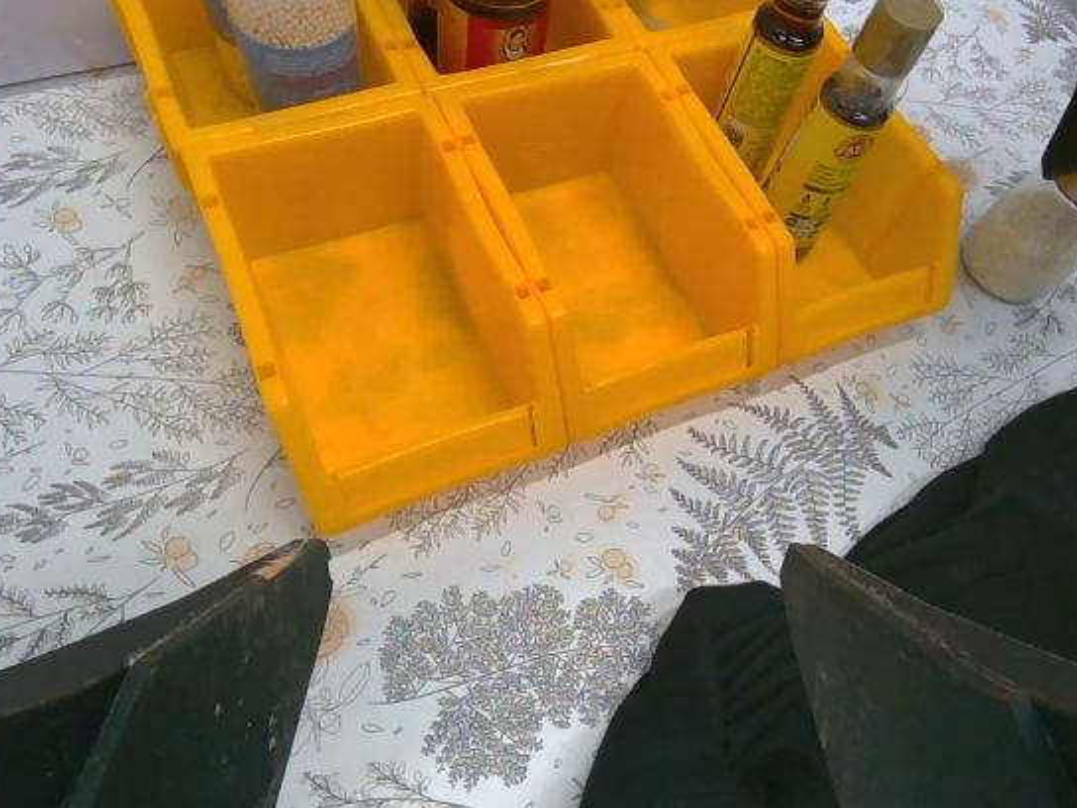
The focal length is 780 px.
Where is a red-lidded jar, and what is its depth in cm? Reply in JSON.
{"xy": [488, 22], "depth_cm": 37.9}
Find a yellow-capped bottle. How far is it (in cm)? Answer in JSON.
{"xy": [812, 173], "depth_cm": 40.2}
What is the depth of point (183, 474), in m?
0.365
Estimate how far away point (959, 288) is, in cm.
48.1
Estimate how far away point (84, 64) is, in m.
0.469
